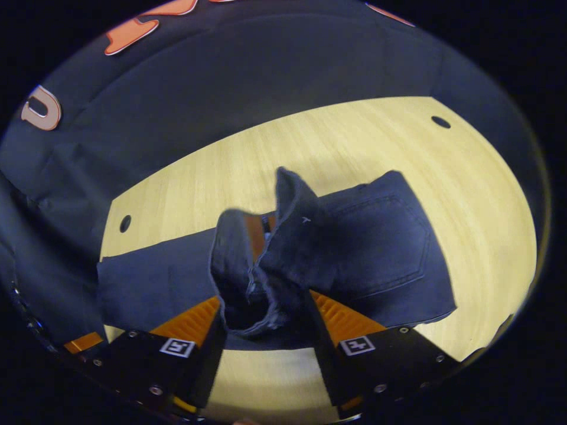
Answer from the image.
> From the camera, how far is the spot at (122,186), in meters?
0.454
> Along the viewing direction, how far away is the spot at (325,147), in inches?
13.5
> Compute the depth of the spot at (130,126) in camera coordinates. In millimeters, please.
279
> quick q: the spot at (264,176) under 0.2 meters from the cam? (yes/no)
No
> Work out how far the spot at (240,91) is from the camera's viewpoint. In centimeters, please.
30.0
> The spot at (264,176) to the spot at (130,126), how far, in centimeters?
34.9
